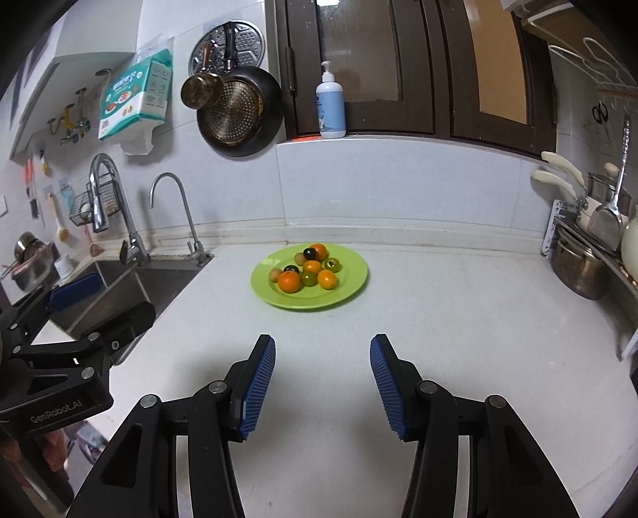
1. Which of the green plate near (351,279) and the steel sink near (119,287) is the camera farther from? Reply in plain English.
Of the green plate near (351,279) and the steel sink near (119,287), the one with the larger depth is the steel sink.
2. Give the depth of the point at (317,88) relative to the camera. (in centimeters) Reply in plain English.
The distance between the lens and the point at (317,88) is 42.2 cm.
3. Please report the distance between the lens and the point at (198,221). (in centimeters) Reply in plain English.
In camera coordinates, the point at (198,221) has a depth of 64.1 cm.
